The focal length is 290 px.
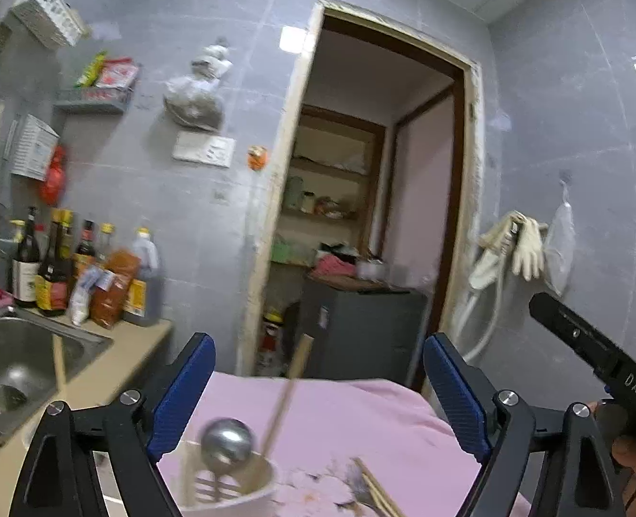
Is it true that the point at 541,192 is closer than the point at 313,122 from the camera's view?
Yes

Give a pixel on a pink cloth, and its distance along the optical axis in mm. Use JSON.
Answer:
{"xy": [363, 418], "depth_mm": 454}

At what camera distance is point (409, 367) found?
1.40 meters

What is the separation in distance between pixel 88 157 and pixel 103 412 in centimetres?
96.5

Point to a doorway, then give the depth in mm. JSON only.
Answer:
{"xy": [363, 222], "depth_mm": 2214}

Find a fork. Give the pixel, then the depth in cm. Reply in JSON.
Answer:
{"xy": [361, 490], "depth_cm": 27.7}

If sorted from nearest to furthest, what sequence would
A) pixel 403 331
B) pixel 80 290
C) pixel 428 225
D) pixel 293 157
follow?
pixel 80 290 < pixel 403 331 < pixel 428 225 < pixel 293 157

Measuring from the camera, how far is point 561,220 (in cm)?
64.6

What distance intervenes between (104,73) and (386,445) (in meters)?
1.17

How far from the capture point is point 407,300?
137.2cm

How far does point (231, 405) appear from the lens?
422 millimetres

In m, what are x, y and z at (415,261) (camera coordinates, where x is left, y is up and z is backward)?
(-0.556, -0.018, -1.609)

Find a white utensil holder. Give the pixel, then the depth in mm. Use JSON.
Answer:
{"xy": [239, 503], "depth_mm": 125}

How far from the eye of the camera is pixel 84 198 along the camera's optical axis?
2.211 feet

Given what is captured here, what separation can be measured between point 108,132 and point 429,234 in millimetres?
1528

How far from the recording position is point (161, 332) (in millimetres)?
664

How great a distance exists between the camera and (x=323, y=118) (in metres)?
2.09

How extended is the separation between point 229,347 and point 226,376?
0.32 meters

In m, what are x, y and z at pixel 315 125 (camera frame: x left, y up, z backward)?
(0.016, 1.058, -2.170)

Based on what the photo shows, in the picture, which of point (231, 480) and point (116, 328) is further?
point (116, 328)

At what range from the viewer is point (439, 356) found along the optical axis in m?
0.10

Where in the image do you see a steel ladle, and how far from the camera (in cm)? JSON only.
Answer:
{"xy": [227, 440], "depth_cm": 17.9}
